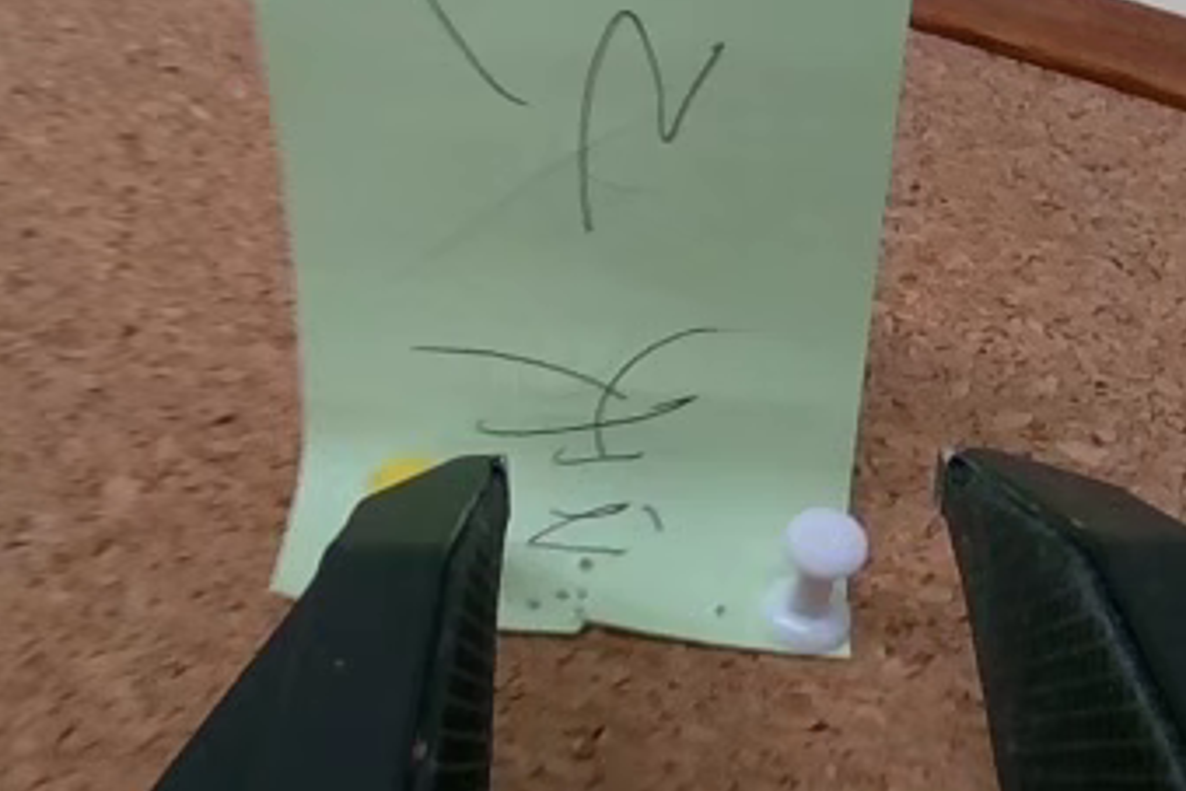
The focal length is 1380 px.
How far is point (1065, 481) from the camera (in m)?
0.093
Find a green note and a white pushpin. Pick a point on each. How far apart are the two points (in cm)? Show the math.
Green note: at (589, 341), depth ≈ 12.5 cm
White pushpin: at (813, 565), depth ≈ 11.7 cm
Difference across the image ≈ 2.7 cm
Depth difference = 12.5 − 11.7 = 0.8 cm
Straight-line distance = √(difference across the image² + depth difference²) = √(2.7² + 0.8²) = 2.8 cm
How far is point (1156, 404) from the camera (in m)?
0.143
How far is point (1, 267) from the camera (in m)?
0.145
